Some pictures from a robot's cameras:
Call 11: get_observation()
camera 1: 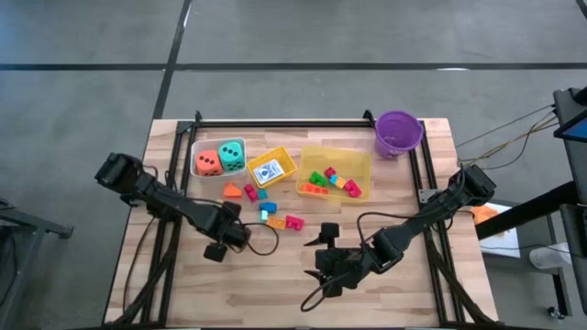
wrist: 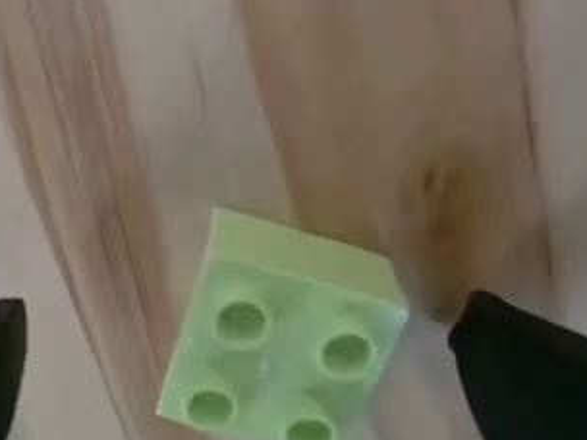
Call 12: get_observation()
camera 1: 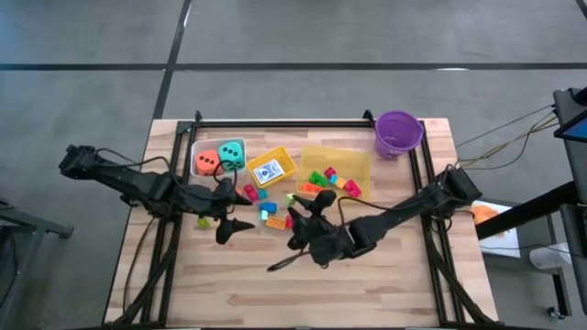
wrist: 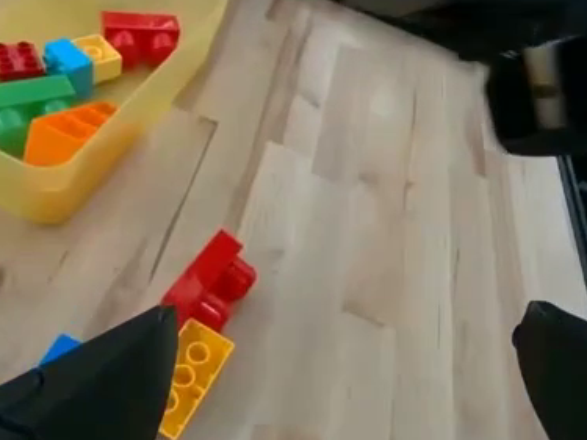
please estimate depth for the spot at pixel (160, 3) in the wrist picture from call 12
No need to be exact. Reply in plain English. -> The spot at pixel (160, 3) in the wrist picture from call 12 is at a depth of 18 inches.
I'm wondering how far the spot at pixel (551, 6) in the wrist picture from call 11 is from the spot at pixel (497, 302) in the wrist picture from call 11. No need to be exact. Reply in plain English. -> distance from the spot at pixel (497, 302) in the wrist picture from call 11 to the spot at pixel (551, 6) in the wrist picture from call 11 is roughly 2 inches
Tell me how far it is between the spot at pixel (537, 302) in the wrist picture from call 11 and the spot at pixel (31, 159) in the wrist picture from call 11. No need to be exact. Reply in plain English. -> The real-world distance between the spot at pixel (537, 302) in the wrist picture from call 11 and the spot at pixel (31, 159) in the wrist picture from call 11 is approximately 4 inches.
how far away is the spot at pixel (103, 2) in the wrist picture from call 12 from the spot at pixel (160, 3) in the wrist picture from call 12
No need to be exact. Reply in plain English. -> The spot at pixel (160, 3) in the wrist picture from call 12 and the spot at pixel (103, 2) in the wrist picture from call 12 are 2 inches apart.
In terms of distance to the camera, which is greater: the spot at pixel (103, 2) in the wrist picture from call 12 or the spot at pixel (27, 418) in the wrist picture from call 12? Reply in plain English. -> Comparing the spot at pixel (27, 418) in the wrist picture from call 12 and the spot at pixel (103, 2) in the wrist picture from call 12, the more distant object is the spot at pixel (103, 2) in the wrist picture from call 12.
